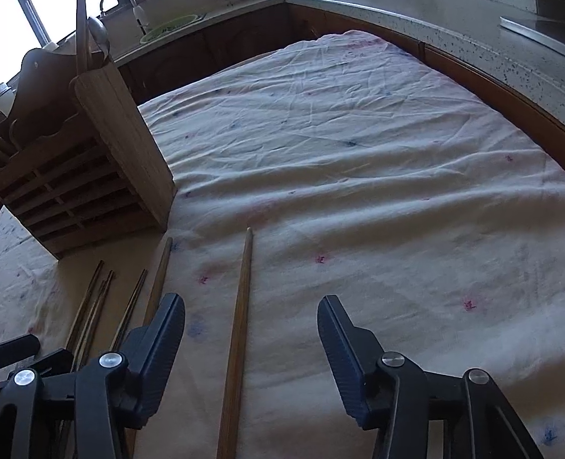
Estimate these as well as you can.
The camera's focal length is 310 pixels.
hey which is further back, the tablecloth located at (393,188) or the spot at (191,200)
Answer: the spot at (191,200)
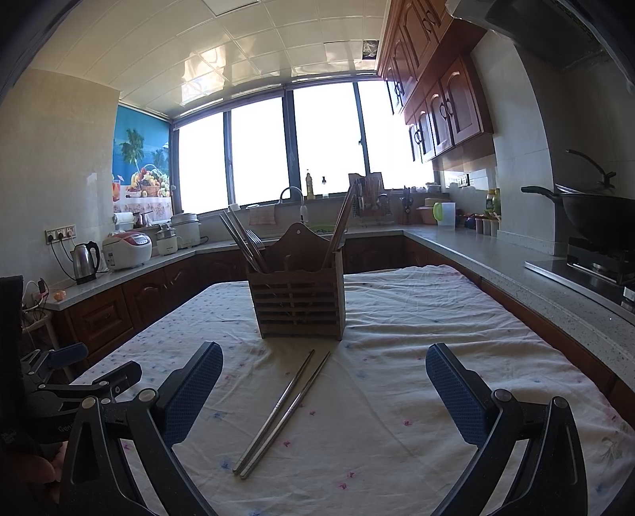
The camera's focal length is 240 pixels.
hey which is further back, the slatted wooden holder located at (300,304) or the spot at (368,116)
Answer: the spot at (368,116)
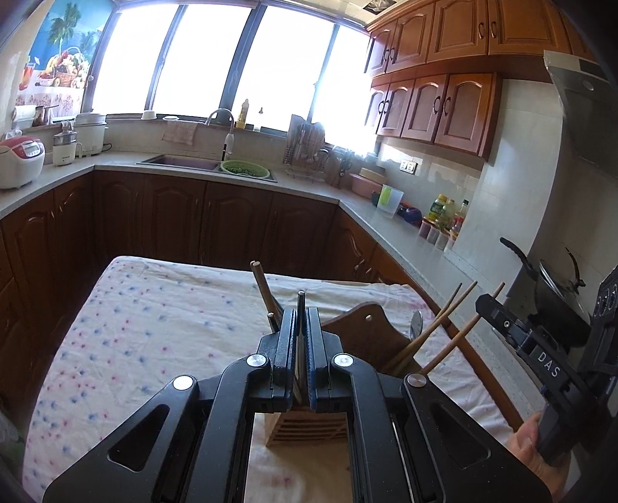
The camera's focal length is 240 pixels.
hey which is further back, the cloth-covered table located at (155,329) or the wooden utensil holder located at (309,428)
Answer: the cloth-covered table
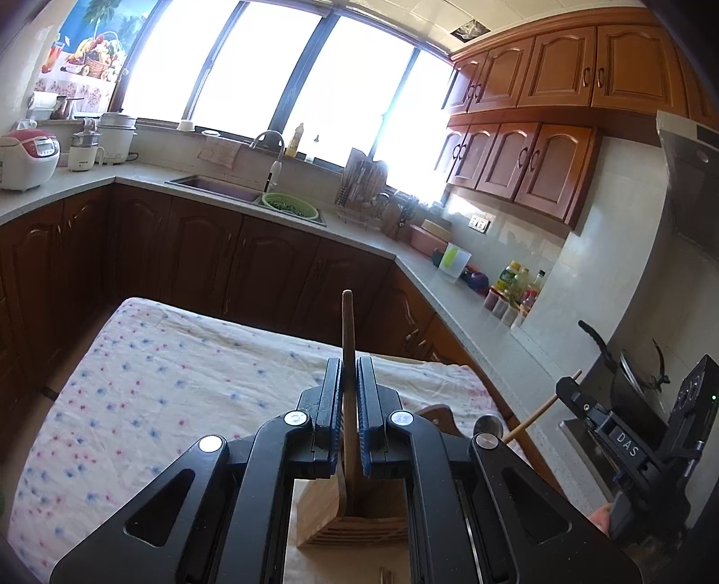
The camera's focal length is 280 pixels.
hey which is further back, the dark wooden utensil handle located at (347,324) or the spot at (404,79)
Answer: the spot at (404,79)
